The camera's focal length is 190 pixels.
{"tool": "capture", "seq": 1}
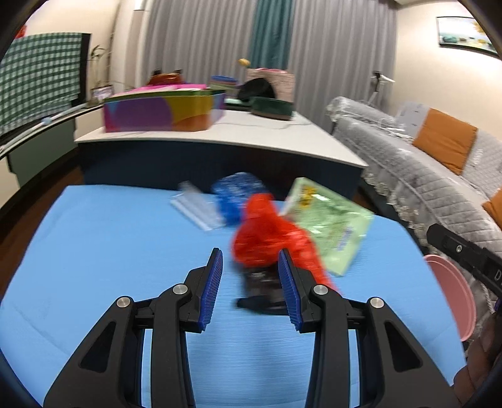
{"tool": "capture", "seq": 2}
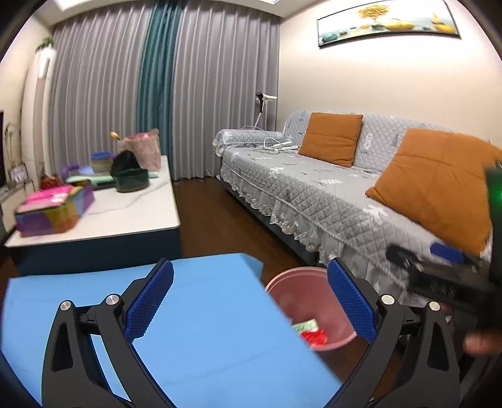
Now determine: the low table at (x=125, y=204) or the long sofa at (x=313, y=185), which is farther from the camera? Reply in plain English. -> The long sofa, I'd say.
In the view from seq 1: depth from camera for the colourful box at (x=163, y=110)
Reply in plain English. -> About 279 mm.
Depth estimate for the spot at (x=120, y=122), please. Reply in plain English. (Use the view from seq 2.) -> 1579 mm or so.
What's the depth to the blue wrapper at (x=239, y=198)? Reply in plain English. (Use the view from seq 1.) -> The camera is 268 mm from the blue wrapper at (x=239, y=198).
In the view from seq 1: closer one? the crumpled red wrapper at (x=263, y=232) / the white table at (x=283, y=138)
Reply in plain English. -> The crumpled red wrapper is the nearer one.
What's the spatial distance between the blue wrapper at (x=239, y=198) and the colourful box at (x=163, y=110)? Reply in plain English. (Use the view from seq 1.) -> approx 203 mm
